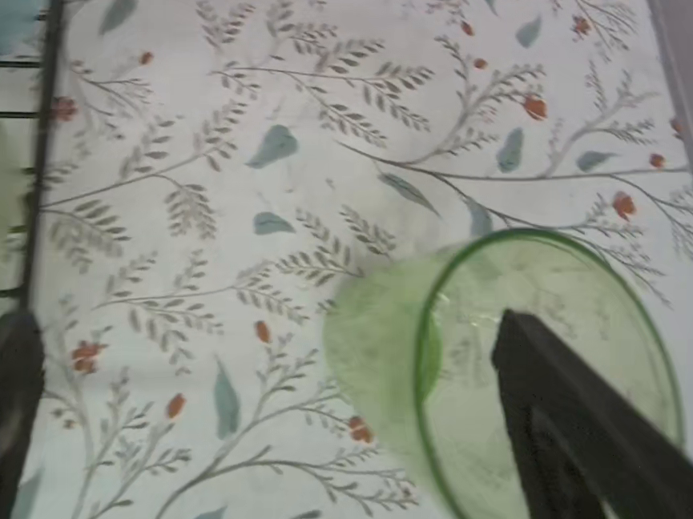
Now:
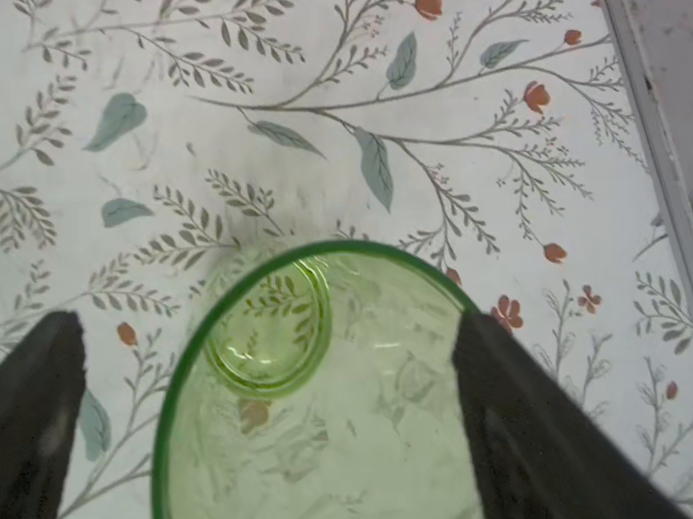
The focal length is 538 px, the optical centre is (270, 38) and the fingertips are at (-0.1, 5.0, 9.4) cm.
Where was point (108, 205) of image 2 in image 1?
[259, 216]
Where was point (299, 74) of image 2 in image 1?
[424, 141]
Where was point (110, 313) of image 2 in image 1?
[251, 309]
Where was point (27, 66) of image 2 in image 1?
[209, 87]
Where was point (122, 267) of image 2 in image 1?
[265, 272]
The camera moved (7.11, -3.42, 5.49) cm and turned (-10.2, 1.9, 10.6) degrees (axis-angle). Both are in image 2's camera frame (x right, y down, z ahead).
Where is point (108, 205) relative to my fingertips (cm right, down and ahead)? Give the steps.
Same point in image 1: (259, 216)
Lens distortion: small
Corrected for the turn = (259, 216) rotated by (10.2, -1.9, -10.6) degrees = (265, 116)
Disparity in x = 265 − 108 = 157 px
Pixels from centre = 265 − 270 = -5 px
Depth = (focal length × move right − pixels from centre × move ahead) ÷ disparity = (538 × 7.11 − (-5) × 5.49) ÷ 157 = (3825.18 − (-27.45)) ÷ 157 = 3852.63 ÷ 157 = 24.5 cm
Right of the camera ≈ -7.4 cm
Down from the camera ≈ 7.2 cm
From the fingertips = (right, down, depth) − fingertips = (-7.4, 7.2, 24.5) − (-0.1, 5.0, 9.4) = (-7.3, 2.2, 15.1) cm
Between the fingers? no
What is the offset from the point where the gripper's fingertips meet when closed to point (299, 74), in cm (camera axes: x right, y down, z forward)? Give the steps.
Same point in image 1: (424, 141)
Lens distortion: small
Corrected for the turn = (424, 141) rotated by (10.2, -1.9, -10.6) degrees = (410, 16)
Disparity in x = 410 − 299 = 111 px
Pixels from centre = 410 − 270 = 140 px
Depth = (focal length × move right − pixels from centre × move ahead) ÷ disparity = (538 × 7.11 − 140 × 5.49) ÷ 111 = (3825.18 − 768.6) ÷ 111 = 3056.58 ÷ 111 = 27.5 cm
Right of the camera = (x − centre x) × depth ÷ focal length = (299 − 270) × 27.5 ÷ 538 = 1.5 cm
Down from the camera = (y − centre y) × depth ÷ focal length = (74 − 38) × 27.5 ÷ 538 = 1.8 cm
From the fingertips = (right, down, depth) − fingertips = (1.5, 1.8, 27.5) − (-0.1, 5.0, 9.4) = (1.6, -3.2, 18.1) cm
Between the fingers? no
